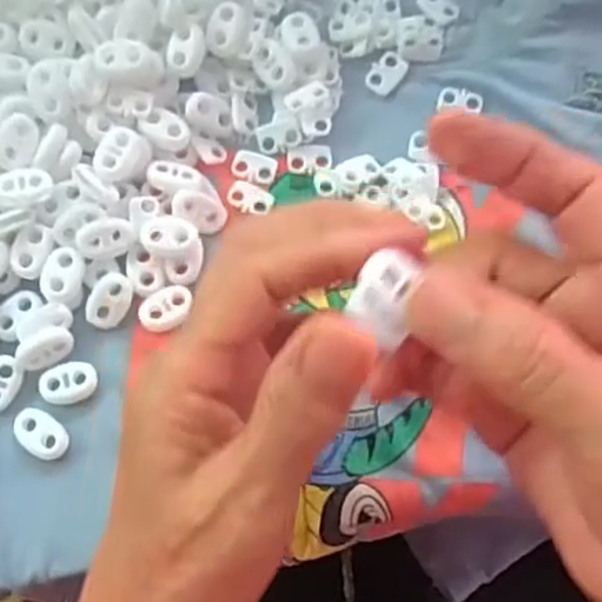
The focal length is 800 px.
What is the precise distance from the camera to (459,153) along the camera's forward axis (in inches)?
8.77

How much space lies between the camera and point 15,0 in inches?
13.38

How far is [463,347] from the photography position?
0.196 m

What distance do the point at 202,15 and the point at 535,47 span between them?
14.1cm

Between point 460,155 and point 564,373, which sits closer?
point 564,373

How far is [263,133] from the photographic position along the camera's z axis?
13.50 inches

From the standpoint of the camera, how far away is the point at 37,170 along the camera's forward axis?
32.1cm

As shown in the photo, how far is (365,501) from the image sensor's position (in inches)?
11.79

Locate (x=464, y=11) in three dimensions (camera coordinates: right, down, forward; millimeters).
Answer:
(71, -125, 360)

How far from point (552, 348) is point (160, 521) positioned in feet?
0.366

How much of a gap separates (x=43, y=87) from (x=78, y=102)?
0.014 metres

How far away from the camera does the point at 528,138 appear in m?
0.218

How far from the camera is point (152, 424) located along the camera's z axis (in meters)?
0.215

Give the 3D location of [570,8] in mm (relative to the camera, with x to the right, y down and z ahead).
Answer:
(115, -123, 350)

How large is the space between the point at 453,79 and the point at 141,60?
13.1 cm

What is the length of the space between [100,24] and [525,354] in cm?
23.1

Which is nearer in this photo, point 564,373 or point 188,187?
point 564,373

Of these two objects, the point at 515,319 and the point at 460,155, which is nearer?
the point at 515,319

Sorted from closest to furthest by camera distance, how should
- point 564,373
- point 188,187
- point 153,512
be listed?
point 564,373
point 153,512
point 188,187

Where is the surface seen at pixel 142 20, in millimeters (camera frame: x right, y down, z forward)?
(-65, -114, 339)

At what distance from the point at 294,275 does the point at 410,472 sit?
4.70 inches

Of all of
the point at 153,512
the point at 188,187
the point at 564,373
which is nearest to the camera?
the point at 564,373

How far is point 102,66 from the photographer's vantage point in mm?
327
